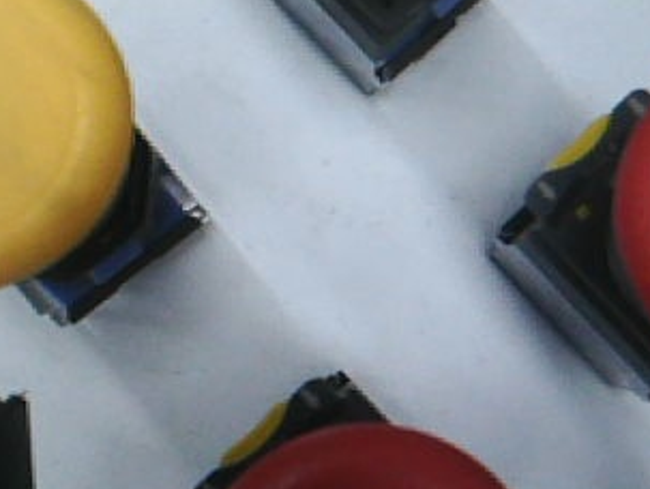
The spot at <234, 455> and the spot at <125, 318>: which of them is farther from the lens?
A) the spot at <234, 455> B) the spot at <125, 318>
Answer: B
Work out which of the spot at <616, 262> and the spot at <318, 215> is closer to the camera.
A) the spot at <616, 262> B) the spot at <318, 215>
Answer: A
Please tell me the depth of the spot at <447, 384> as seen from the camera.
A) 281 mm B) 184 mm C) 428 mm D) 654 mm
Answer: B
Estimate how far from the lens the spot at <181, 320> is.
A) 85 mm B) 401 mm C) 871 mm D) 184 mm
Answer: D
Quick one: depth of the spot at <303, 367>?
A) 111 mm B) 184 mm C) 306 mm
Answer: B
